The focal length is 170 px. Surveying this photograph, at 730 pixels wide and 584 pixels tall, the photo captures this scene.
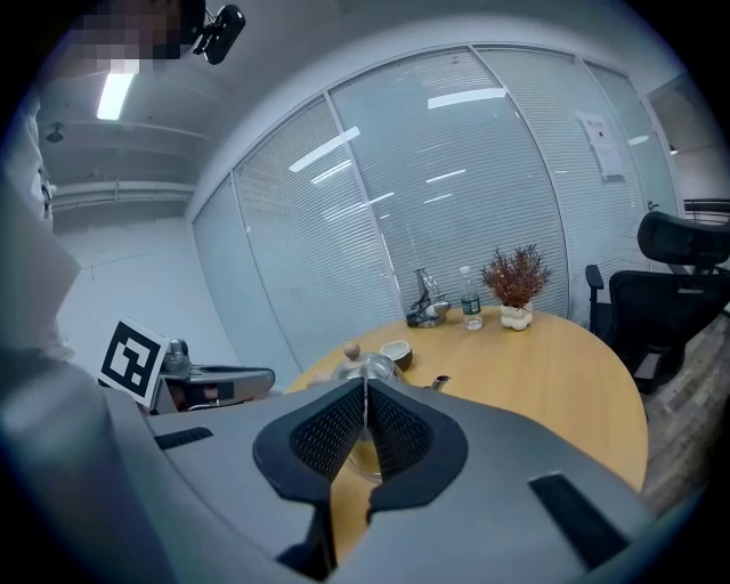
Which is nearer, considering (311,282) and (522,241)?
(522,241)

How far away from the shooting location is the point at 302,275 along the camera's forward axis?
1.20 metres

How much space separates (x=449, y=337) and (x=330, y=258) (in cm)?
84.5

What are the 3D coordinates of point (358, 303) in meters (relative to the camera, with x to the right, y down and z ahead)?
(-0.044, 0.070, 1.120)

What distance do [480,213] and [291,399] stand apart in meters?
1.05

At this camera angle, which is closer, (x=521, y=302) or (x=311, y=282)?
(x=521, y=302)

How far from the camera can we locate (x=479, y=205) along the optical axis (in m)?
0.75

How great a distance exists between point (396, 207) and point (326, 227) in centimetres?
45.4

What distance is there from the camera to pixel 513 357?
34.8cm

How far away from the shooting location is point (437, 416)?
0.06m

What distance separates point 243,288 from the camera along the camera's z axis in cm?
145.1

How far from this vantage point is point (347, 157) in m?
0.90

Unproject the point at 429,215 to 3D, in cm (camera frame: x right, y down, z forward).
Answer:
(34.3, -42.2, 85.0)

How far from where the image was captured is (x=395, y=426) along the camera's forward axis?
0.242 feet

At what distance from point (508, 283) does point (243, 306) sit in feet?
6.48

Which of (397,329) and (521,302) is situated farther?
(397,329)

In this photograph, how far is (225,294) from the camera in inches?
62.66

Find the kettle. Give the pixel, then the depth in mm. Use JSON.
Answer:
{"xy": [363, 367], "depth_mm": 220}
